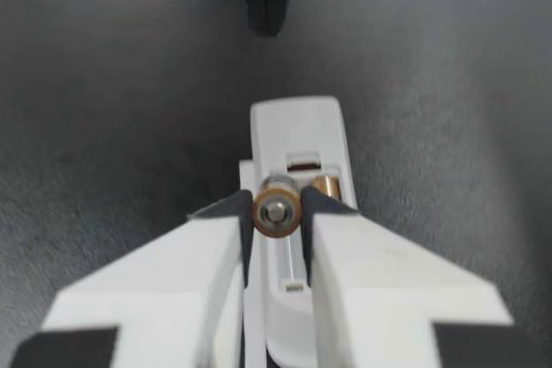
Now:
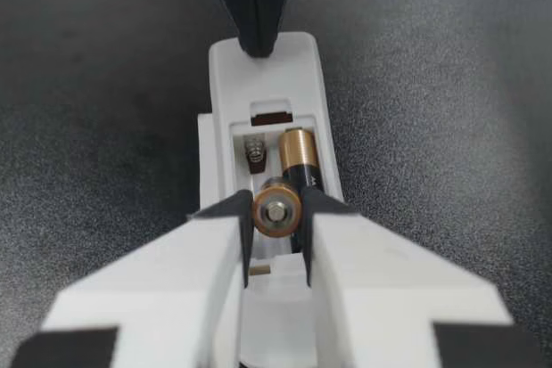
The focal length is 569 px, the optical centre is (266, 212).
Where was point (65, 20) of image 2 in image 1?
[128, 82]
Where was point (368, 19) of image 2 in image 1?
[383, 86]
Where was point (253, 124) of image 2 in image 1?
[289, 171]
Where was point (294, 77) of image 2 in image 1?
[322, 133]
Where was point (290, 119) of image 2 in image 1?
[319, 168]
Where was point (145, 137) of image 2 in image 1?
[196, 179]
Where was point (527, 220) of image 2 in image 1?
[516, 255]
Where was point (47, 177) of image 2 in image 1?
[114, 210]
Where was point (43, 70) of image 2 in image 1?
[110, 123]
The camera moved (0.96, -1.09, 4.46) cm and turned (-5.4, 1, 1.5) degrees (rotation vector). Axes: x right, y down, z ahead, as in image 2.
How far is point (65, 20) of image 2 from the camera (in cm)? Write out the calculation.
Same point in image 1: (128, 82)
Lens distortion: small
Corrected for the turn = (128, 82) rotated by (5.4, -1, -1.5) degrees = (109, 27)
Shift in x = 109 - 65 = 44 px
Pixels from centre = 109 - 266 = -157 px
Depth = (focal length × move right - pixels from centre × move ahead) / shift = (569 × 0.96 - (-157) × 4.46) / 44 = (546.24 - (-700.22)) / 44 = 1246.46 / 44 = 28.3 cm
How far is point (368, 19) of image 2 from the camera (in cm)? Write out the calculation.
Same point in image 1: (383, 86)
Lens distortion: small
Corrected for the turn = (383, 86) rotated by (5.4, -1, -1.5) degrees = (371, 26)
Shift in y = 26 - 19 = 7 px, too small to triangulate
Depth by eye ≈ 27.1 cm
